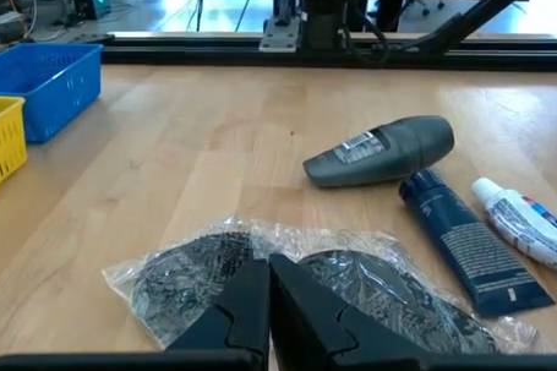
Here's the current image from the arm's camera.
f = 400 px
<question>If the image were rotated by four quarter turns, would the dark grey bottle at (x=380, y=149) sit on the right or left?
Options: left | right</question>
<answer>right</answer>
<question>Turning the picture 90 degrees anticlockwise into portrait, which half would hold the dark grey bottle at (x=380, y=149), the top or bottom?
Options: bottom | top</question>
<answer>top</answer>
